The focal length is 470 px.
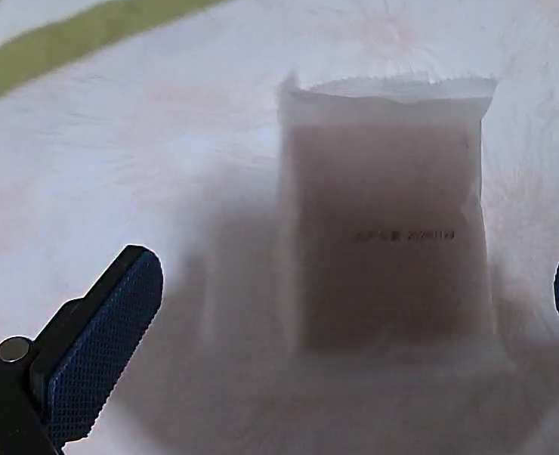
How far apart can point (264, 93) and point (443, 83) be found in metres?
0.071

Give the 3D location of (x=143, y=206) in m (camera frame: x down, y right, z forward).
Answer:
(-0.006, -0.050, 0.166)

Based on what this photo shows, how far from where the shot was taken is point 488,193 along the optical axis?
6.52 inches

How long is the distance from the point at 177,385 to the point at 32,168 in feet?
0.324

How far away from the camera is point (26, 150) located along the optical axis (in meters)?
0.170

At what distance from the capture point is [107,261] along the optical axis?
16.4 cm

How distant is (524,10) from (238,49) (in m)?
0.133

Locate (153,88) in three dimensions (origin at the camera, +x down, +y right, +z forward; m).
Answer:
(-0.052, -0.050, 0.172)

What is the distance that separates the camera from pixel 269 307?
162mm

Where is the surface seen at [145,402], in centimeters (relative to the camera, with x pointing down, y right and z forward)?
(6.6, -5.0, 15.8)

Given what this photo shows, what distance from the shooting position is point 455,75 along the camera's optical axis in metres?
0.170

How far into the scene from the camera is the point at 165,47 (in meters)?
0.175

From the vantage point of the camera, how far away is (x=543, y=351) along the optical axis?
0.521 feet

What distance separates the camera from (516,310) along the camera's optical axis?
0.527ft

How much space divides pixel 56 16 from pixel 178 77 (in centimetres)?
27.8

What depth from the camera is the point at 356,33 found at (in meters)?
0.174

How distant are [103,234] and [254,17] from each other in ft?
0.344

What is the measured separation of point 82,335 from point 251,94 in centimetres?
11.7
